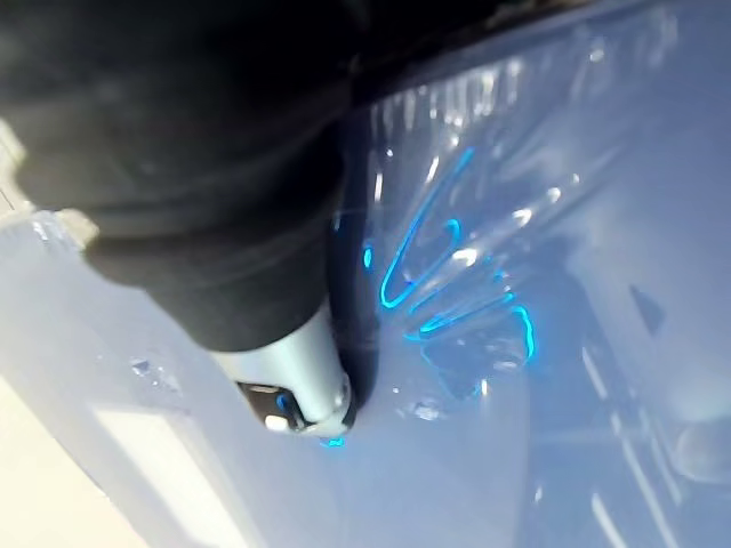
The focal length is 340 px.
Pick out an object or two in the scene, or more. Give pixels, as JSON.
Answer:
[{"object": "blue cover", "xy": [514, 285]}]

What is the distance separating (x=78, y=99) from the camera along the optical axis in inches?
3.67

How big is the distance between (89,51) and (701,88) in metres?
0.21

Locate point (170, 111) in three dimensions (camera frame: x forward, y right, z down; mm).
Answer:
(101, -54, -51)

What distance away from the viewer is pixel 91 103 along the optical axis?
0.09 m

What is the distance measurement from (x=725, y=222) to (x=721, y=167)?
0.080 feet

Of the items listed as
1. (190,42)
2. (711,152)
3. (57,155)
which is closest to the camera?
(190,42)

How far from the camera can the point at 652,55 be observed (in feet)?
0.45

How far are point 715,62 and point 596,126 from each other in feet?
0.15

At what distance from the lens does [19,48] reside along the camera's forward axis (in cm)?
9.6

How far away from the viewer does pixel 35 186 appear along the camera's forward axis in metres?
0.10

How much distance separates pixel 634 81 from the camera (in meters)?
0.14

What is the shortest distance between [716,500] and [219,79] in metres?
0.32

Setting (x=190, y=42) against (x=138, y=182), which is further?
(x=138, y=182)

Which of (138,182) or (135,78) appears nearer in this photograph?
(135,78)

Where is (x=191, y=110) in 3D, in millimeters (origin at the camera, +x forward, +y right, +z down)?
(98, -46, -50)

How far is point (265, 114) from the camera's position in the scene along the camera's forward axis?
0.08 m

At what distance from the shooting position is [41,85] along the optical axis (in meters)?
0.10
